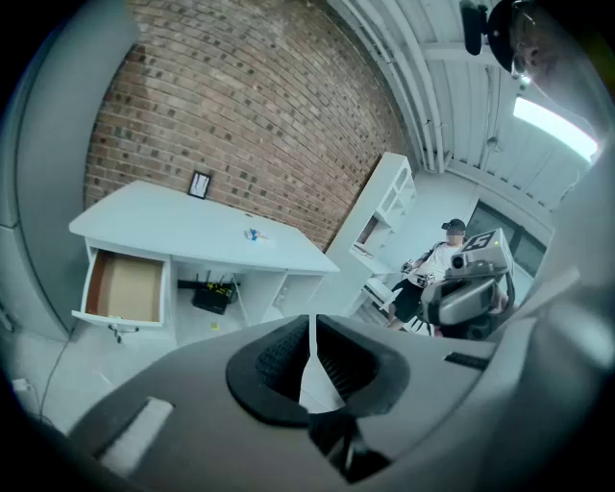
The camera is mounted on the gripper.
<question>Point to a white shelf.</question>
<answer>383,206</answer>
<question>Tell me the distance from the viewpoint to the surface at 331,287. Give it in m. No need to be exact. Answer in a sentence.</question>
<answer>The surface at 331,287 is at a depth of 1.6 meters.</answer>
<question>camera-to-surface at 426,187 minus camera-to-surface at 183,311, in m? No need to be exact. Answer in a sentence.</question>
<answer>The distance from the camera to the surface at 426,187 exceeds that to the surface at 183,311 by 1.1 meters.</answer>
